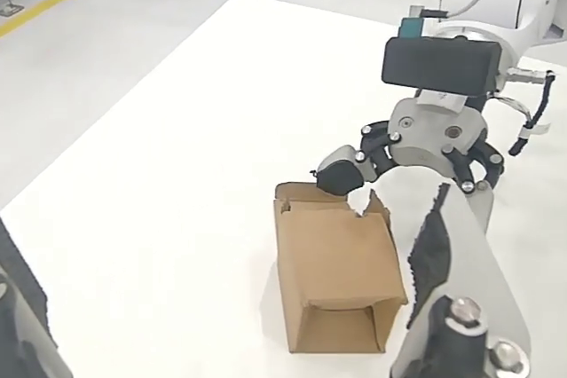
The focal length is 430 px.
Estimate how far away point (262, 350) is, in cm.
34.1
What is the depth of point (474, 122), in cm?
33.2
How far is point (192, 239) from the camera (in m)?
0.418
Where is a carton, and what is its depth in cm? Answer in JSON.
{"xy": [335, 263], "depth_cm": 30.4}
